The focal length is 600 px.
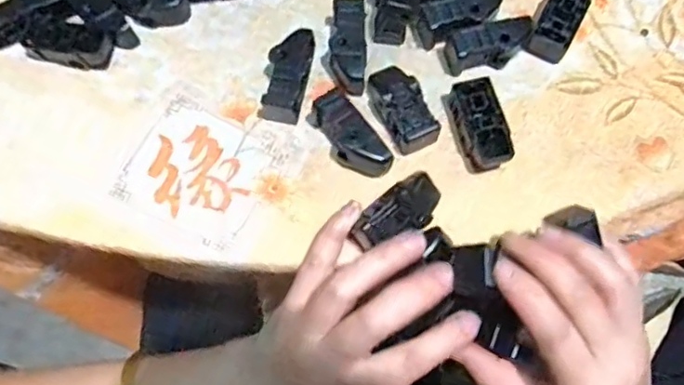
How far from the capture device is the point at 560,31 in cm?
32.5

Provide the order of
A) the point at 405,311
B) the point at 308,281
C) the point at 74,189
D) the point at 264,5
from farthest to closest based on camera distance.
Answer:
1. the point at 264,5
2. the point at 74,189
3. the point at 308,281
4. the point at 405,311

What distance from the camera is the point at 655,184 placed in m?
0.314

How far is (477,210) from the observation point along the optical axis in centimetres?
31.6

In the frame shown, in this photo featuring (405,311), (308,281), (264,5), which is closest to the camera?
(405,311)

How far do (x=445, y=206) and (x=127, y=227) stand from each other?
0.545 feet

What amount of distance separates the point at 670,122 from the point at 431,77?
137mm

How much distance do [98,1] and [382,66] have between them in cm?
15.8

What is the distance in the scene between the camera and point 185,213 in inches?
12.53

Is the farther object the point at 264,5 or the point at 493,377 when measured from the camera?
the point at 264,5

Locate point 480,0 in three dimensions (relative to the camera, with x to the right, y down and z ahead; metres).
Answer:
(0.077, -0.107, 0.331)

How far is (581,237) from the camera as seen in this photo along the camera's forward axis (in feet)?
0.938

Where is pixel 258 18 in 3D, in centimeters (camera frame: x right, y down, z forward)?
(-4.7, -10.1, 35.4)

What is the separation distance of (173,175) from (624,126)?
250 mm

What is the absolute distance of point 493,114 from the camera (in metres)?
0.311

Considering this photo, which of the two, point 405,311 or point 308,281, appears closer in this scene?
point 405,311

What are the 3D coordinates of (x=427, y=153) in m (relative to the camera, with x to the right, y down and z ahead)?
(0.047, -0.021, 0.325)

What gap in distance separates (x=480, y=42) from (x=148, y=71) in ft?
0.604

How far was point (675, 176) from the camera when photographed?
31.5 cm

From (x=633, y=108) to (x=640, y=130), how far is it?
0.54 inches

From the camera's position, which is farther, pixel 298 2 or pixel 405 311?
pixel 298 2

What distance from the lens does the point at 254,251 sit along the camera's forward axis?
0.314 m

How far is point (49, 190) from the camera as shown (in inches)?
12.77
